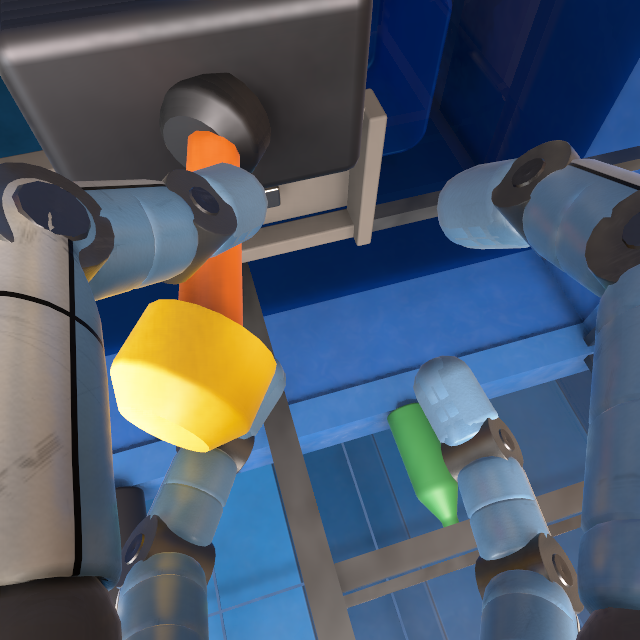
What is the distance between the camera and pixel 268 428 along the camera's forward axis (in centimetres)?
35.4

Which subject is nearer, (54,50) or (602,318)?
(602,318)

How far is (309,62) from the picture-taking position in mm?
175

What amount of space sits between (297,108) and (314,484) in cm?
134.3

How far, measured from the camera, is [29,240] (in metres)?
0.062

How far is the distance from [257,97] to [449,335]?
842mm

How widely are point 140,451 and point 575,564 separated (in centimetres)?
114.0

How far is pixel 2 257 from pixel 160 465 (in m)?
0.837

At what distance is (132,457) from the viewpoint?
2.743 ft

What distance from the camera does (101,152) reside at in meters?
0.180

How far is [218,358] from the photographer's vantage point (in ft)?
0.388

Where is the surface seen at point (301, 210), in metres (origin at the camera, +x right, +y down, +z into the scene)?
(-0.014, -0.085, 0.401)

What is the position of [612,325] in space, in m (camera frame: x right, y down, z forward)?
(0.035, 0.001, 0.061)

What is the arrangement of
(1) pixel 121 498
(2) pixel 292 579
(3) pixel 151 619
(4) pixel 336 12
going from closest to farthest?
(3) pixel 151 619, (4) pixel 336 12, (1) pixel 121 498, (2) pixel 292 579

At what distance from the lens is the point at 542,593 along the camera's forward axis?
4.28 inches

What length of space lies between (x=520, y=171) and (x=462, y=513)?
1.440 meters

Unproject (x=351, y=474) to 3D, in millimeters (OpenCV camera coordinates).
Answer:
(84, 413, 1374)

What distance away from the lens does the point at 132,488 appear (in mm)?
804

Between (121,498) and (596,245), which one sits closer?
(596,245)

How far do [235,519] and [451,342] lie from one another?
2.616ft

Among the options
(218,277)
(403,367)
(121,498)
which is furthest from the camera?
(403,367)

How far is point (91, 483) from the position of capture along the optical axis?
0.167ft

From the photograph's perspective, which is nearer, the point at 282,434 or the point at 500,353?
the point at 282,434
